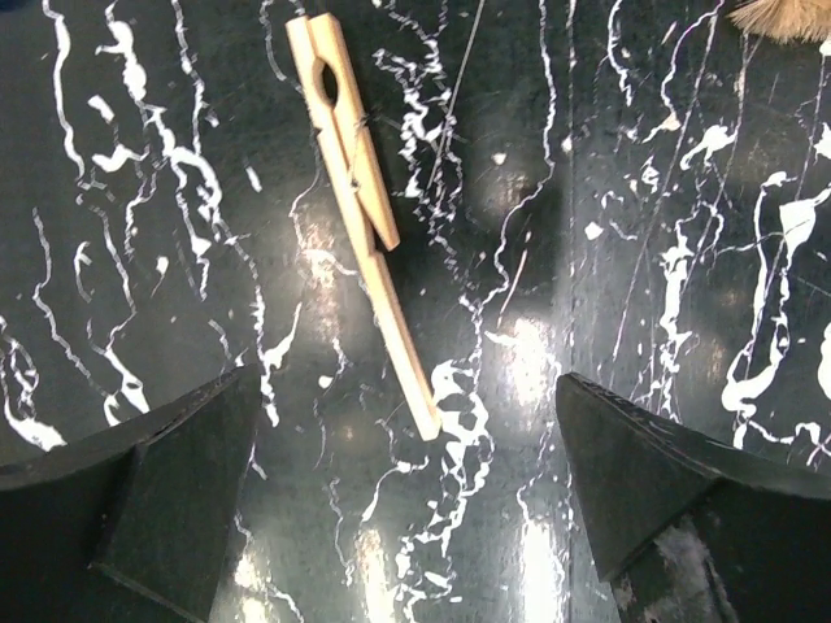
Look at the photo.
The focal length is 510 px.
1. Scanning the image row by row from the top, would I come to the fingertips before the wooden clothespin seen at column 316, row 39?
No.
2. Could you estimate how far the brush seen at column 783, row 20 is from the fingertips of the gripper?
Roughly 6.8 inches.
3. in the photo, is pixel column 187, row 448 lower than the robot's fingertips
Yes.
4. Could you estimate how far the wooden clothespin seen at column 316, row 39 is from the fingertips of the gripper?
Roughly 5.1 inches.
